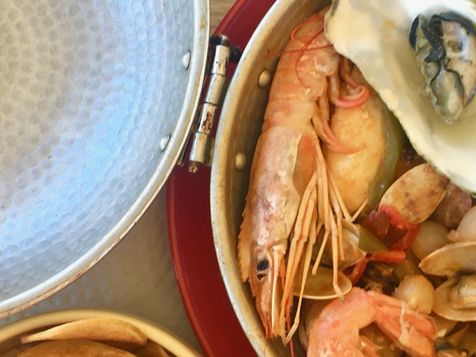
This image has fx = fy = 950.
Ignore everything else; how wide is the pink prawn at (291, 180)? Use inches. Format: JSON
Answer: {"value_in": 1.3}
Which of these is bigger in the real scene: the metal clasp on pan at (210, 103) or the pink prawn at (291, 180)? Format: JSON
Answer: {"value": "pink prawn"}
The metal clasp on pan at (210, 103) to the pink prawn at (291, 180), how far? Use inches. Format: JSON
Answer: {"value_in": 1.8}
